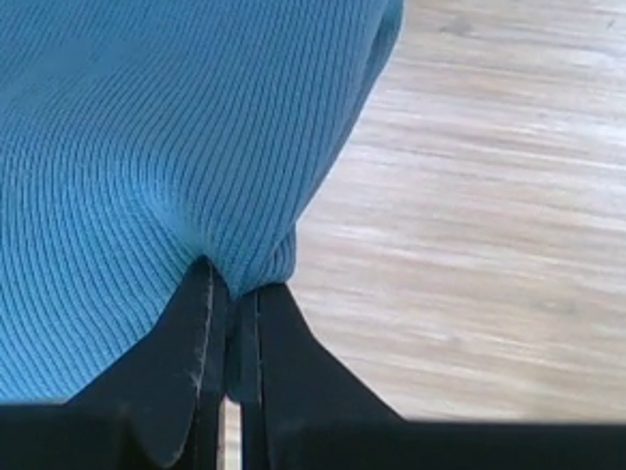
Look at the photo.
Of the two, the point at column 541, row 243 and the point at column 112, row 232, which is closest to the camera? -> the point at column 112, row 232
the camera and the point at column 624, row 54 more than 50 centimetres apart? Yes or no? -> no
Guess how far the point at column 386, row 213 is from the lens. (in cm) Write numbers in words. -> twenty-nine centimetres
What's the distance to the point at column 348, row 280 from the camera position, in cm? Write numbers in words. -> thirty centimetres
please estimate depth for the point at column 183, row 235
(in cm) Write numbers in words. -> fourteen centimetres
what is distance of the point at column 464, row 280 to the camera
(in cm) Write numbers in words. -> thirty centimetres
